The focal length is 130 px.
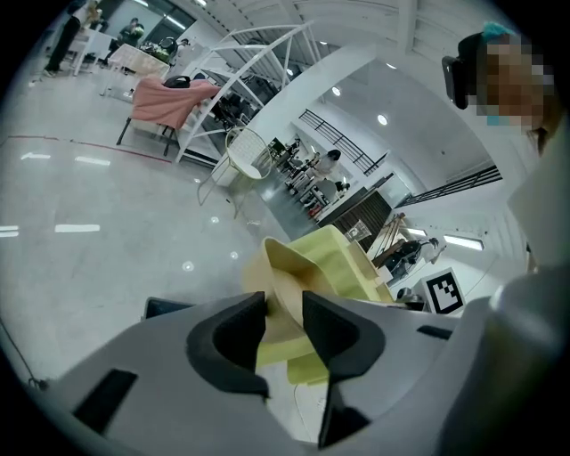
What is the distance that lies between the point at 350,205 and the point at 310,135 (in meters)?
5.768

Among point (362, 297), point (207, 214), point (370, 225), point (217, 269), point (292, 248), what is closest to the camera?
point (362, 297)

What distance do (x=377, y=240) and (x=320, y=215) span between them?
215.3 centimetres

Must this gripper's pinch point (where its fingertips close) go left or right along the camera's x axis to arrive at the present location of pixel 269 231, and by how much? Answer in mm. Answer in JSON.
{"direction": "left", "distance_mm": 159}

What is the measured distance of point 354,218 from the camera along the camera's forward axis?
11.827ft

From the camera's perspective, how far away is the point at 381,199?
17.150ft

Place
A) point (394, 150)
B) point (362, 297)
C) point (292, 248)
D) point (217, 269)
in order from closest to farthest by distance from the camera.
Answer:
point (362, 297), point (292, 248), point (217, 269), point (394, 150)

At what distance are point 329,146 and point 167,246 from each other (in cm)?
751.3

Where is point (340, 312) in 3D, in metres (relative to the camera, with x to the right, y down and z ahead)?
(0.032, 0.048, 0.065)

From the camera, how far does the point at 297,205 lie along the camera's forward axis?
304.8 cm

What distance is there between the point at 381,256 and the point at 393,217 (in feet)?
9.172

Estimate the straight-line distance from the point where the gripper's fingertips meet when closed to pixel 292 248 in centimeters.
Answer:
43.9

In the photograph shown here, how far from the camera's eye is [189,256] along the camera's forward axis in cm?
70.2

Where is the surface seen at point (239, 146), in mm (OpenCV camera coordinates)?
(-502, -904, 1322)

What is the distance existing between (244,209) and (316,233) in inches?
44.08

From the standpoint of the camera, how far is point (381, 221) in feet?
13.967

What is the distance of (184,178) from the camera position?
1.069m

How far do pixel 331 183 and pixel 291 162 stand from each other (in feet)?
8.446

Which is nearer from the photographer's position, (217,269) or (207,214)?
(217,269)

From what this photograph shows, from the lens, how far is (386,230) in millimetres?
3642

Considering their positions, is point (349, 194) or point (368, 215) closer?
point (349, 194)

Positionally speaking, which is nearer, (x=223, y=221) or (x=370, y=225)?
(x=223, y=221)

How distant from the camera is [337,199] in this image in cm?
281.1

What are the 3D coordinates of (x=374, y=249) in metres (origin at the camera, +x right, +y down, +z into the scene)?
(2.360, 0.578, 3.131)

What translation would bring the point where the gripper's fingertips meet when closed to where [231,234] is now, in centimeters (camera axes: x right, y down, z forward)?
(-46.8, 0.6, 100.8)

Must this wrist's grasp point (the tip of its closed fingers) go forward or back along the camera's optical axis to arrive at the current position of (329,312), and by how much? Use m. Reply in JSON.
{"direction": "back", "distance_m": 0.041}

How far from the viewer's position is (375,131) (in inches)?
199.59
